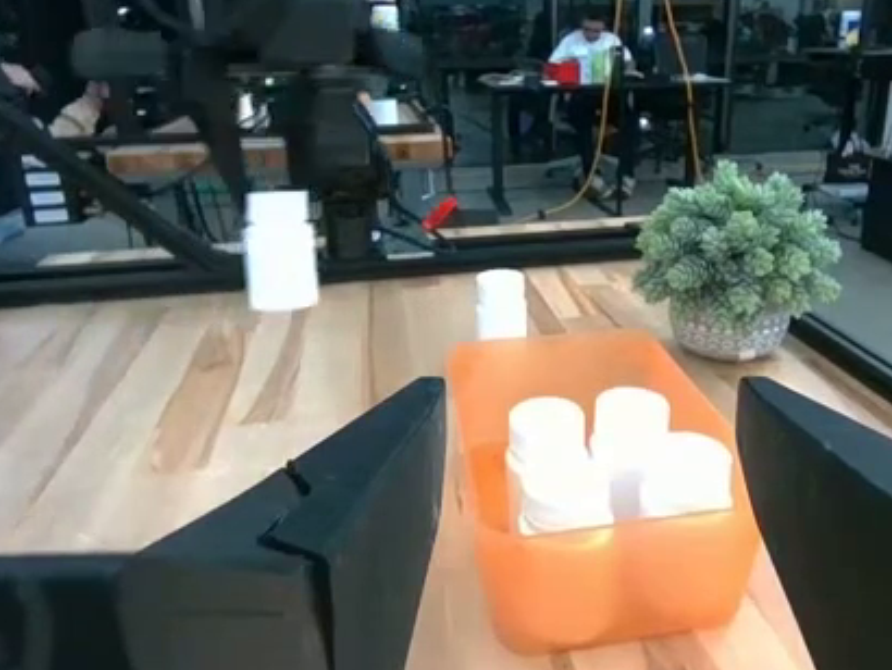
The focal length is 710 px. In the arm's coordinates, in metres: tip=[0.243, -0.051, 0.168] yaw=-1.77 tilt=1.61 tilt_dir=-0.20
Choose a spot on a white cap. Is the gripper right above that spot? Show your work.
White cap: at (270, 207)
Spot straight below the gripper: below the picture
Error right in the picture ≈ -0.168 m
Error up in the picture ≈ 0.309 m
Picture right, in the arm's axes = (cos(yaw), sin(yaw)) = (cos(-1.77), sin(-1.77)) = (-0.198, -0.980)
Picture up, in the arm's axes = (-sin(yaw), cos(yaw)) = (0.980, -0.198)
Move = error right × picture right + error up × picture up = -0.168 × (-0.198, -0.980) + 0.309 × (0.980, -0.198) = (0.336, 0.103) m
Goal = tip + move = (0.243, -0.051) + (0.336, 0.103) = (0.579, 0.052) m
Length of the move = √(0.336² + 0.103²) = 0.351 m
Lined up (within 0.02 m)? 0.351 ≥ 0.02, so no
